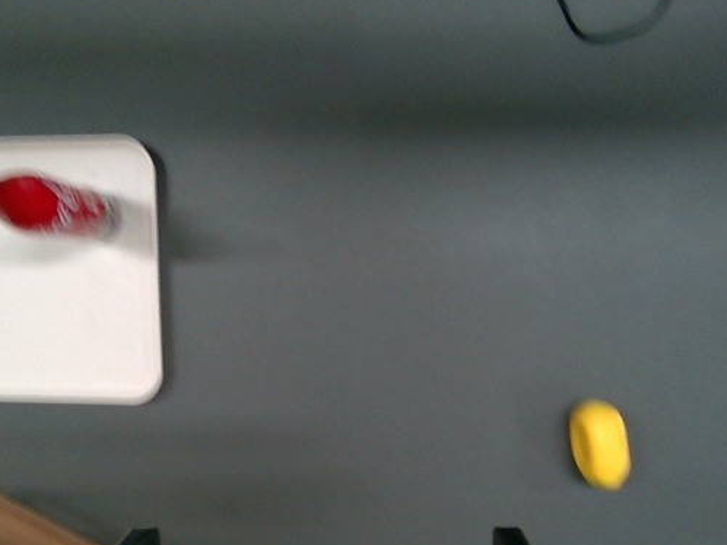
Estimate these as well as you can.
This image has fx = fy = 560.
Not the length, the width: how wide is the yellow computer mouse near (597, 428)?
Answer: 5.0 cm.
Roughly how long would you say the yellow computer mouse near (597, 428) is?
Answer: 9.0 cm.
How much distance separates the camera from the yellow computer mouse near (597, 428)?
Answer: 52.8 cm.
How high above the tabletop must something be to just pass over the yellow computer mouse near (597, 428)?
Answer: 4.8 cm.
